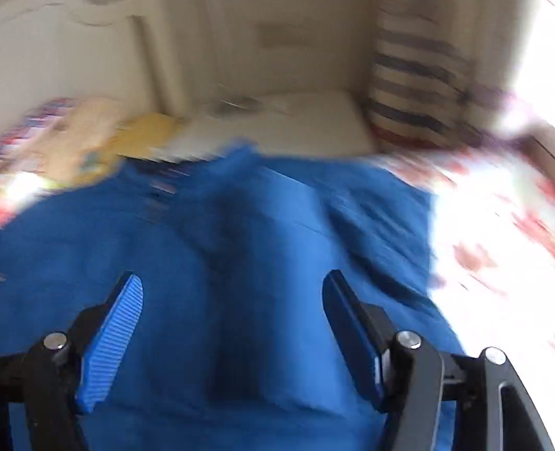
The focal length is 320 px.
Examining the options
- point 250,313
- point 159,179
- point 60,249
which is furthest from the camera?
point 159,179

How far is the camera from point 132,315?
10.2cm

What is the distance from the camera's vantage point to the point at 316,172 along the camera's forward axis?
1.017ft

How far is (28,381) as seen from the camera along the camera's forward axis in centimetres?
5.1

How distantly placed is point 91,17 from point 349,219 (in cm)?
108.5

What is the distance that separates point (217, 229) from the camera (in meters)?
0.261

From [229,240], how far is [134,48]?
95.5cm

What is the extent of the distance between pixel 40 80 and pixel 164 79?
56.1 centimetres

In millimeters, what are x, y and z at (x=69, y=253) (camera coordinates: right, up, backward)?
(-204, -32, -271)

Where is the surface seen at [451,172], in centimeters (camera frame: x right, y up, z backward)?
(20.3, 5.5, -33.1)

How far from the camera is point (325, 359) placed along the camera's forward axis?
0.169m

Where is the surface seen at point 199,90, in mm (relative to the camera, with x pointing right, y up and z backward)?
(-255, 448, -984)

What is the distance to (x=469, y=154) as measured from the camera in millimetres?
348

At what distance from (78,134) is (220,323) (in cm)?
87.5

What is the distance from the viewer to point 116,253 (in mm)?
267

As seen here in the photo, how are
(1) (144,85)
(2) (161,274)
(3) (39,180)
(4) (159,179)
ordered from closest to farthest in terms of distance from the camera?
(2) (161,274), (4) (159,179), (3) (39,180), (1) (144,85)

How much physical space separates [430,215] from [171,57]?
94.6 centimetres

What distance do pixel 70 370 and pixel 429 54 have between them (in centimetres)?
76.4

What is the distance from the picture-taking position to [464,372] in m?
0.072

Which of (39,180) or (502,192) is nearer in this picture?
(502,192)

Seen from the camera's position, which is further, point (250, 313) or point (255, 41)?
point (255, 41)

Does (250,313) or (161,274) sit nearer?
(250,313)

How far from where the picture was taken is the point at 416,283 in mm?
198
